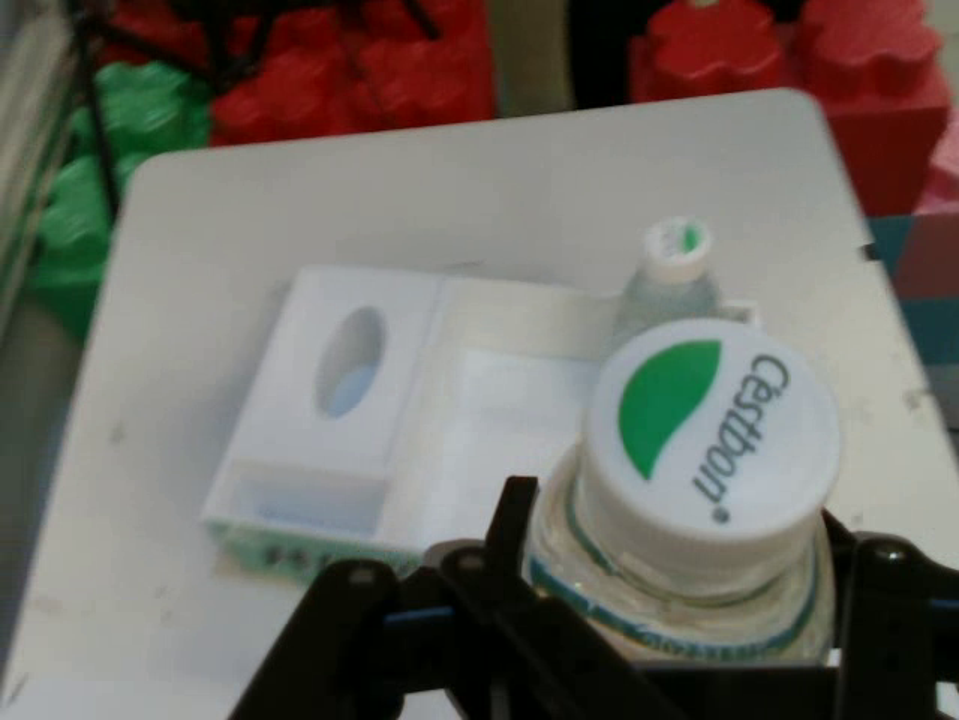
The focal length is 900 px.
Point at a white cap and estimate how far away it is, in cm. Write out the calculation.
Location: (711, 465)
Edge pixels: (587, 414), (824, 499)
Size in pixels = √((824 − 587)² + (499 − 414)²) = 252 px
Real size ≈ 3.2 cm
Distance from the camera = focal length × real size / size in pixels = 900 × 3.2 / 252 = 11.4 cm
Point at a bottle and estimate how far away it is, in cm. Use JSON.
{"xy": [678, 528], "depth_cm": 11.8}
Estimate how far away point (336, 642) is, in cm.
11.6
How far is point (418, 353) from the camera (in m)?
0.57
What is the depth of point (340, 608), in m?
0.12
